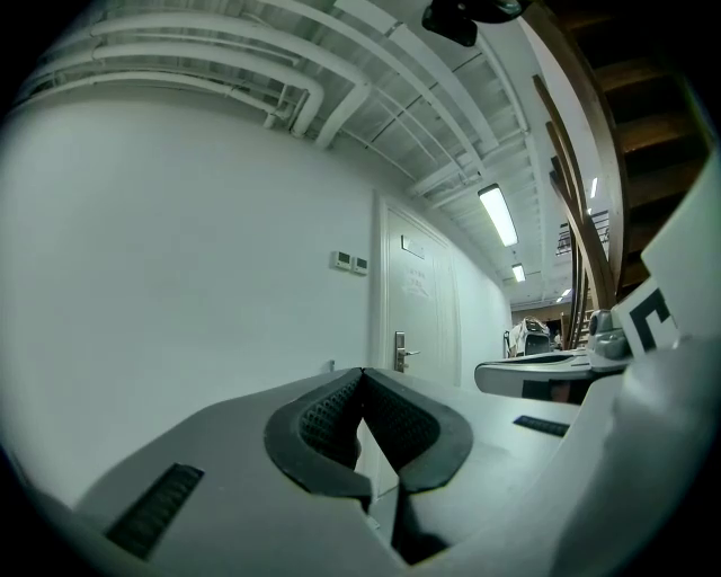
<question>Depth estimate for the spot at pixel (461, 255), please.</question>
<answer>2122 millimeters.</answer>
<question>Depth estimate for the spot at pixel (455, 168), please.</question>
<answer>1127 millimeters.</answer>
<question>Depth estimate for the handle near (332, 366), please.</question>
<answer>740 millimeters.</answer>
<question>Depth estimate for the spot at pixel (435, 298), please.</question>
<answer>1430 millimeters.</answer>
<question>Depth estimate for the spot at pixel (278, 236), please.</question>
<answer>698 millimeters.</answer>
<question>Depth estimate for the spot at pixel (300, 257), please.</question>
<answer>745 millimeters.</answer>
